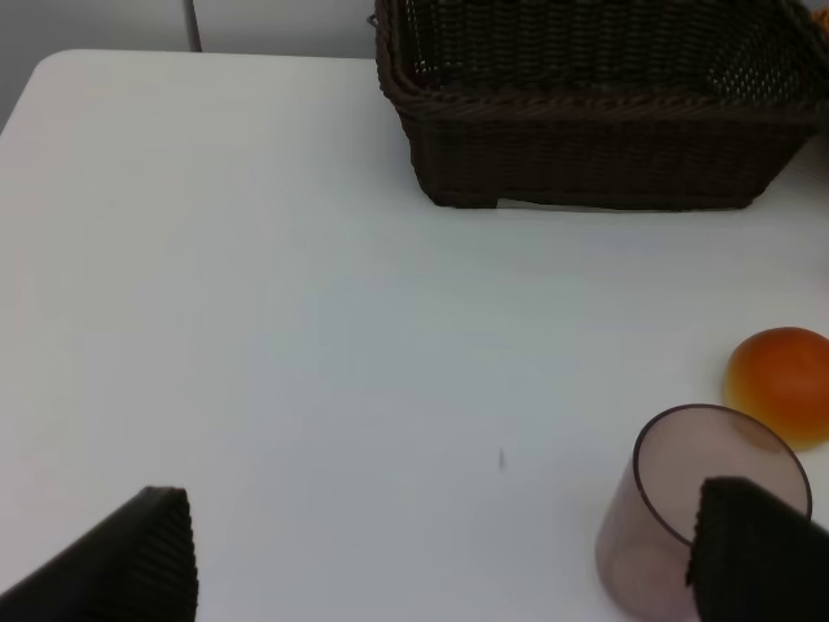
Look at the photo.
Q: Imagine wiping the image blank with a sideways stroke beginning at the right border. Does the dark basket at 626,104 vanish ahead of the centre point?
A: yes
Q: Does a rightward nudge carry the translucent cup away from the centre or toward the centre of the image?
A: away from the centre
